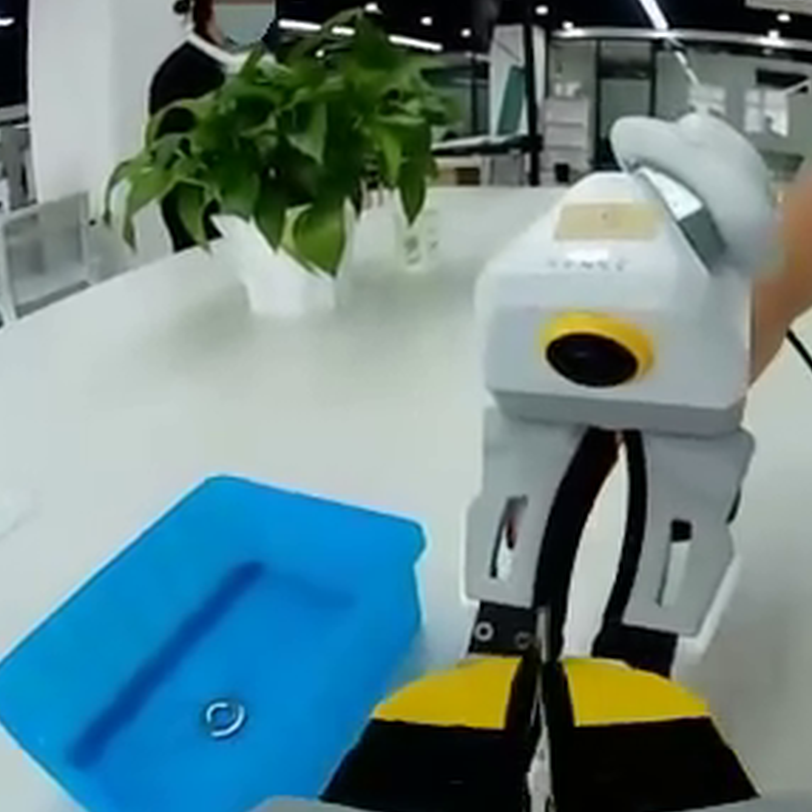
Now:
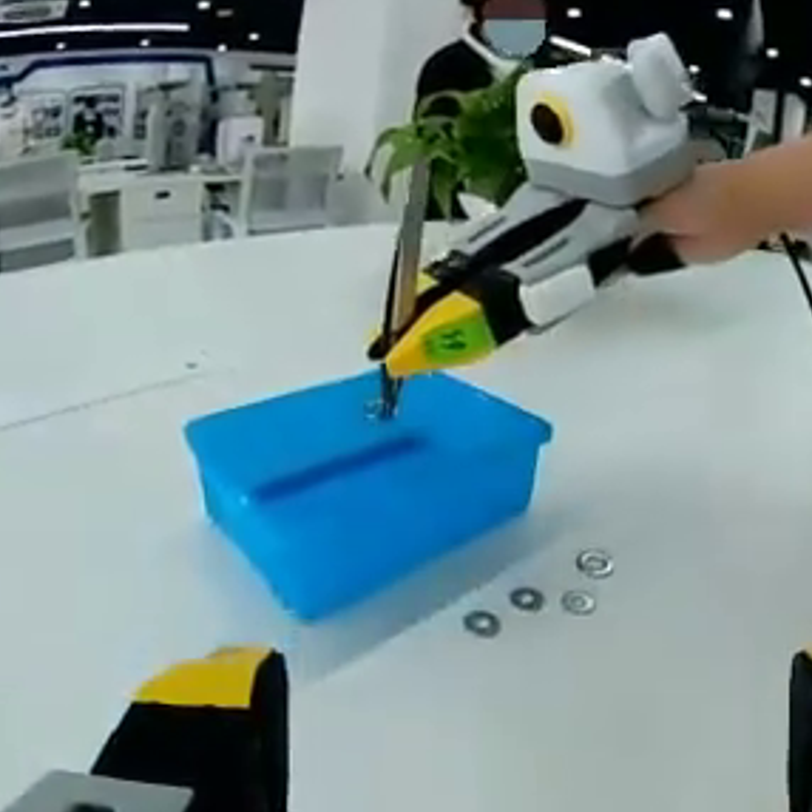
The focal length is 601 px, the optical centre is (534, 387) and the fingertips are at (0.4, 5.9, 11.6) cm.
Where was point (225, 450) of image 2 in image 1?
[36, 697]
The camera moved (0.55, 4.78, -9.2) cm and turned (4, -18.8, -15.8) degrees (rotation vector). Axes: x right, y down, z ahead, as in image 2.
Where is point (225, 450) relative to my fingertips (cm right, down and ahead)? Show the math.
Match in image 1: (36, 697)
Lens distortion: too large to triangulate
Estimated depth ≈ 29.4 cm
Right of the camera ≈ -16.7 cm
Down from the camera ≈ 3.4 cm
Offset = (right, down, depth) − fingertips = (-16.7, 3.4, 29.4) − (0.4, 5.9, 11.6) = (-17.1, -2.5, 17.8) cm
Between the fingers? no
